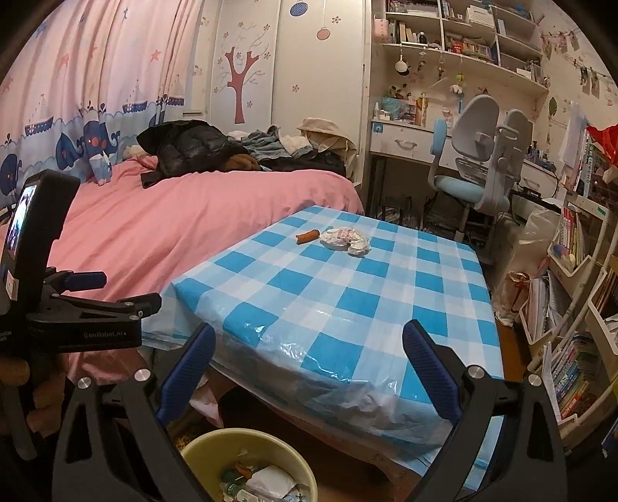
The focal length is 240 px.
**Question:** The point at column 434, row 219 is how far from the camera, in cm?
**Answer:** Roughly 147.1 centimetres.

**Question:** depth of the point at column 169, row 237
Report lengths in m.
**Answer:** 0.393 metres from the camera.

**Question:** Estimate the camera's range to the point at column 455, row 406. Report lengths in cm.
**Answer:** Estimated at 5.9 centimetres.

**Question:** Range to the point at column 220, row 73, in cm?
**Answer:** Close to 135.0 centimetres.

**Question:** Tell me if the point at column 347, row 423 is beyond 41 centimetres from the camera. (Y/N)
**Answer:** N

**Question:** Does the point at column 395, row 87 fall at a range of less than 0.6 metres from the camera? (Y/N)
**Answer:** N

